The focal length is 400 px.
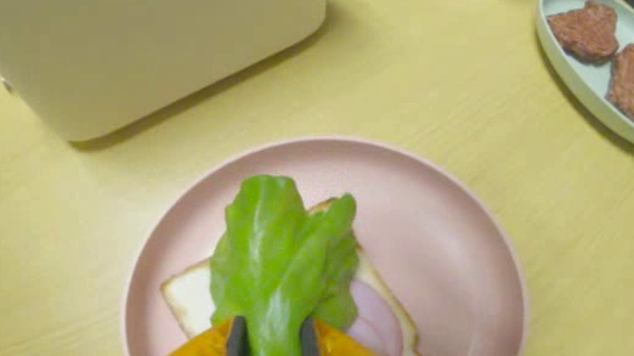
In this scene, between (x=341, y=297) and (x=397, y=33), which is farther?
(x=397, y=33)

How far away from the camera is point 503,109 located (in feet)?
0.854

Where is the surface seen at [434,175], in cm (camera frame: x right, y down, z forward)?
(6.0, -0.1, 19.8)

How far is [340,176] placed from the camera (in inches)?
8.40

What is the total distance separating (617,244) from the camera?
0.217 meters

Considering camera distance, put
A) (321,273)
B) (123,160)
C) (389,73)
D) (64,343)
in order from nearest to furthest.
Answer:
(321,273) < (64,343) < (123,160) < (389,73)

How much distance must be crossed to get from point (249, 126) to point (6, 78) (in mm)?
150

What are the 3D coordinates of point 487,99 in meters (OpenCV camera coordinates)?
(0.124, -0.064, 0.264)

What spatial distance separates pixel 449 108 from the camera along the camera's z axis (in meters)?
0.258

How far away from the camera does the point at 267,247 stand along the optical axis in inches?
5.57

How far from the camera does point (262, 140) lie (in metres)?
0.243

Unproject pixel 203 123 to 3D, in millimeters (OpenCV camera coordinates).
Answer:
(-73, -40, 247)

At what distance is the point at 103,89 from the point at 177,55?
4.8cm

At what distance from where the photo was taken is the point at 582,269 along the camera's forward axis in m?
0.211

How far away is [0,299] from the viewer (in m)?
0.187

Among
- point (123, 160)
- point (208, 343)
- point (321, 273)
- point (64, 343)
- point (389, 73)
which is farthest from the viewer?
point (389, 73)

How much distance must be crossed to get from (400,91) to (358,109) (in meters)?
0.035

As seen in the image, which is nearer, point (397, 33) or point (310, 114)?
point (310, 114)

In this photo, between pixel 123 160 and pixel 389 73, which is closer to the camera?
pixel 123 160

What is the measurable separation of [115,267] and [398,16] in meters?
0.296

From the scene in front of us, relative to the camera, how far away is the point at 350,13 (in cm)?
29.7

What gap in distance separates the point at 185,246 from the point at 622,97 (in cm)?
34.0

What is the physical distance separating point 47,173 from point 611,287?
1.294 feet
